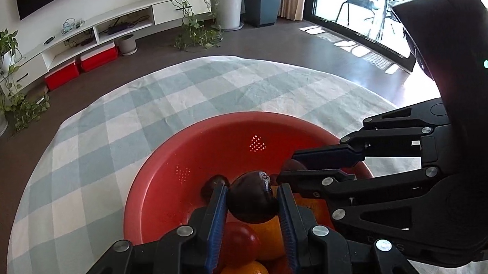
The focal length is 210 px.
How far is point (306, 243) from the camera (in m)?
0.074
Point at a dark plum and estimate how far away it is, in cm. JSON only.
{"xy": [253, 201], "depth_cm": 10.8}
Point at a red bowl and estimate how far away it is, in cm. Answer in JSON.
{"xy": [162, 177], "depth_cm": 16.5}
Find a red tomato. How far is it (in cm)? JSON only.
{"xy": [239, 244], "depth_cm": 12.6}
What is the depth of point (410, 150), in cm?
11.2
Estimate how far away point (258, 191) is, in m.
0.110
